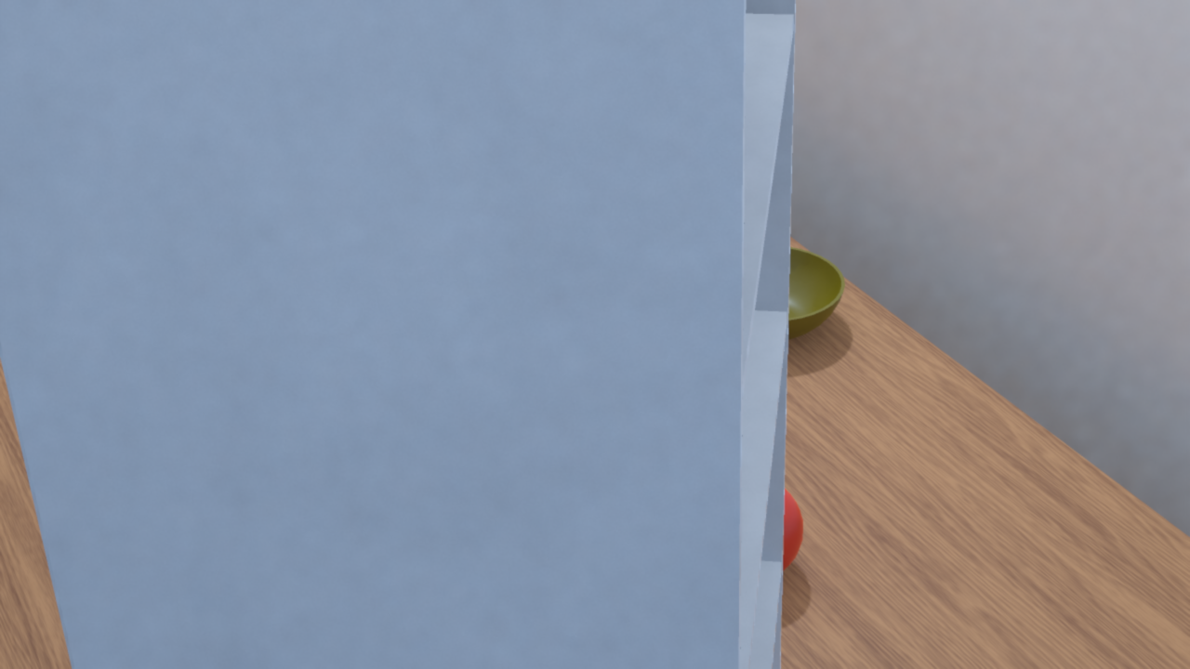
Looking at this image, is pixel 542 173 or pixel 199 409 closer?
pixel 542 173

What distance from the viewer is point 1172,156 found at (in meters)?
1.478

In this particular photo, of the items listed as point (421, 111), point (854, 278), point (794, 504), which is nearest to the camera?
point (421, 111)

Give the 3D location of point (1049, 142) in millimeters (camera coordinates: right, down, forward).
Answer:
(384, -162, 1611)

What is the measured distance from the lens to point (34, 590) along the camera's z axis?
1385 millimetres

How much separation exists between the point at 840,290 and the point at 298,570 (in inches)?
39.17

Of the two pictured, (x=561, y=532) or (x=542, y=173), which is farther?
(x=561, y=532)

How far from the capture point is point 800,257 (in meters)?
1.697

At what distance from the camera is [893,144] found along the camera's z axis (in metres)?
1.825

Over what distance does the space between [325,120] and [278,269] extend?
0.060 meters

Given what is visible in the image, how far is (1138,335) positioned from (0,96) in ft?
3.798

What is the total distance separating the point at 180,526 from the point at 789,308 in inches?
41.12

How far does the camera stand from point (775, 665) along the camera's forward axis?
1.143 metres

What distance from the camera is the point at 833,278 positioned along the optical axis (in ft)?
5.470

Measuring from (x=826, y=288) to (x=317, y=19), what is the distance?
1.130 metres

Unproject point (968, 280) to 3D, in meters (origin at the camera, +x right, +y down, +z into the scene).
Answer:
(0.348, -0.051, 1.774)

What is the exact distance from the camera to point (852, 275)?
77.12 inches

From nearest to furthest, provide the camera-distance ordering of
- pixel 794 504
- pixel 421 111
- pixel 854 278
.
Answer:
pixel 421 111
pixel 794 504
pixel 854 278

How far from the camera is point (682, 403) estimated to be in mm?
638

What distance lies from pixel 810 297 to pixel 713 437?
3.459 feet

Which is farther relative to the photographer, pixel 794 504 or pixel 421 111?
pixel 794 504

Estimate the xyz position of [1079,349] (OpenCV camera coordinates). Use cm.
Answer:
(42.0, 1.3, 165.0)

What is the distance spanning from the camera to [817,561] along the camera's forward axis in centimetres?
138.3
